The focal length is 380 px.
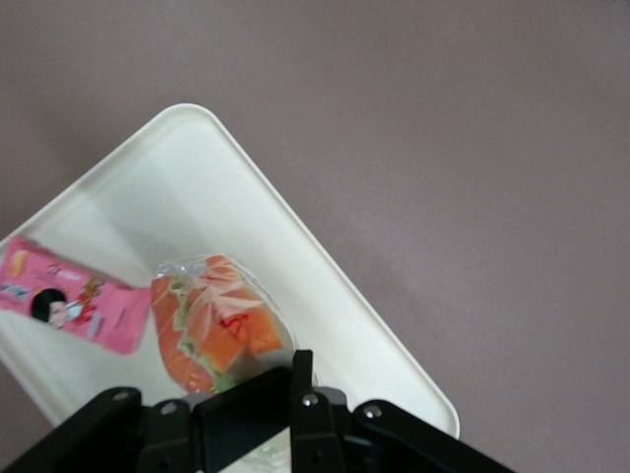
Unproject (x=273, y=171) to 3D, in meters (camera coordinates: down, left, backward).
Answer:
(-0.057, 0.040, -0.333)

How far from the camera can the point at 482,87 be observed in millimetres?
338

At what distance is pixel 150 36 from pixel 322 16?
0.508ft

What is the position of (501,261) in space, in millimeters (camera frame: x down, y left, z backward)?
(22, -161, -334)

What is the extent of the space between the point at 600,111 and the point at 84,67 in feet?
1.524

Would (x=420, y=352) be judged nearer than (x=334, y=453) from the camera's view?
No

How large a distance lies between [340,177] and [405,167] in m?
0.058

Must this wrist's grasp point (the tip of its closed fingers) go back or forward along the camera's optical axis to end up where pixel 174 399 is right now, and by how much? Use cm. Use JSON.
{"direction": "back", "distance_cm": 4.7}

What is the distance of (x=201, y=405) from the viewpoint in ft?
0.355

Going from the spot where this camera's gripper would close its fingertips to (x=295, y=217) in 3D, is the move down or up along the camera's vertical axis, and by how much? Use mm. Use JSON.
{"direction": "up", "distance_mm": 70}

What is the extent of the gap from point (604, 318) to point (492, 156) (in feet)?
0.577

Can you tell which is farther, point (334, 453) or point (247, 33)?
point (247, 33)

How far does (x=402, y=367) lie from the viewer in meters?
0.329

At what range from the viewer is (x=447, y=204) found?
0.335 m

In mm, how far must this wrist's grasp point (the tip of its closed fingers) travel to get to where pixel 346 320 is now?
179

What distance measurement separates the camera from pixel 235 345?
143 millimetres

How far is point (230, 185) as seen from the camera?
33.2 centimetres

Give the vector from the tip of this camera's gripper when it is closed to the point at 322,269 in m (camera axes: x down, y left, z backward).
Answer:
(-0.025, -0.012, -0.176)

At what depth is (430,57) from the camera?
1.109 feet

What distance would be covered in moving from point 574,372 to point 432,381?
12.8 centimetres

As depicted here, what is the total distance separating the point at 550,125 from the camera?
33.8 cm

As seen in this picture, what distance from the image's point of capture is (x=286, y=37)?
337 mm

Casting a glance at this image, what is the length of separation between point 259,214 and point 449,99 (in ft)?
0.649

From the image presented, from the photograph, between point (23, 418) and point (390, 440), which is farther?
point (23, 418)

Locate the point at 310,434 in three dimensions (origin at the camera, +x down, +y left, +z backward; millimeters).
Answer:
(46, 2, -87)
